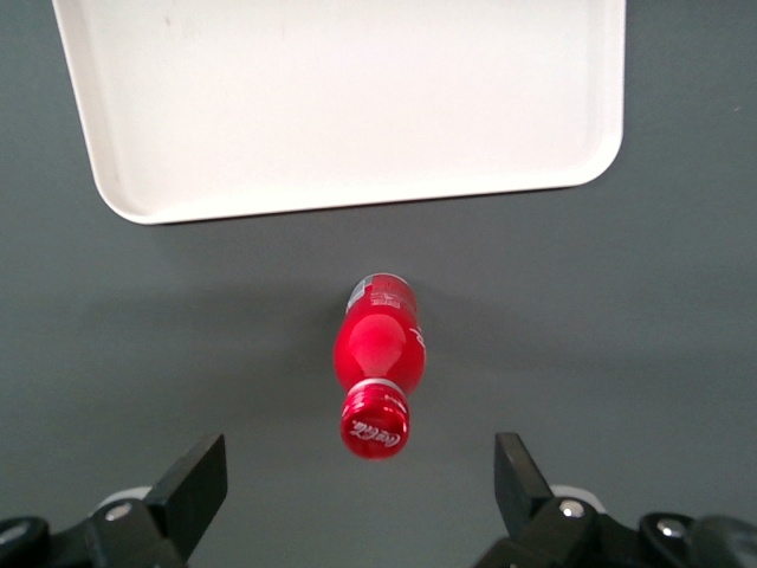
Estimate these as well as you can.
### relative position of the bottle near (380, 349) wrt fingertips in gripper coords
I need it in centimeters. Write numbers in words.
Right one centimetre, then up one centimetre, then forward seven centimetres.

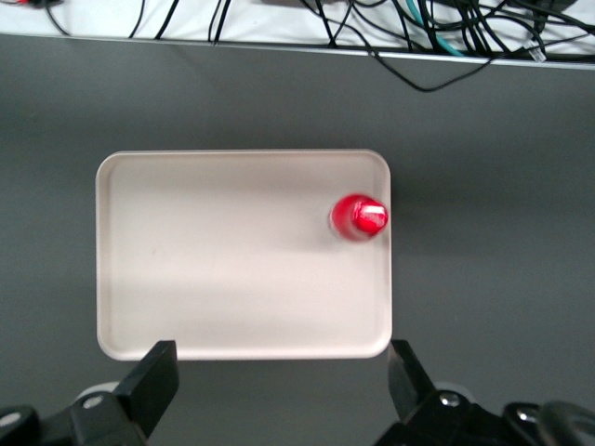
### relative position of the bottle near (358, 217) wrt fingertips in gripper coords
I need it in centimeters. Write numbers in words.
Right six centimetres, then up four centimetres, then forward sixteen centimetres.

